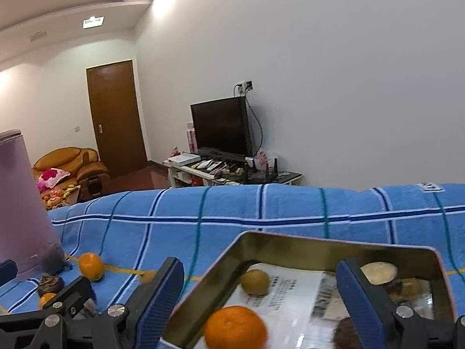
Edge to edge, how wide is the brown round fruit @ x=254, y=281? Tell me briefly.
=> Approximately 3.0 centimetres.
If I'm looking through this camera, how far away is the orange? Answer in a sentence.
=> I'd estimate 14.9 centimetres.
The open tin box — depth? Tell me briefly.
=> Looks like 22.2 centimetres.
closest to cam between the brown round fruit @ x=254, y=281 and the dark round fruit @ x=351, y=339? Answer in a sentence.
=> The dark round fruit is nearer the lens.
